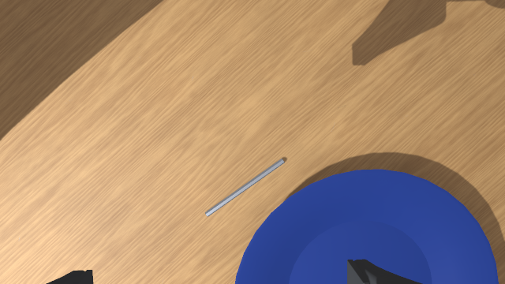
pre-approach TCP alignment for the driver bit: 1.0 cm right / 0.0 cm up
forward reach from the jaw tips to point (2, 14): 17.1 cm
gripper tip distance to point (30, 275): 26.2 cm
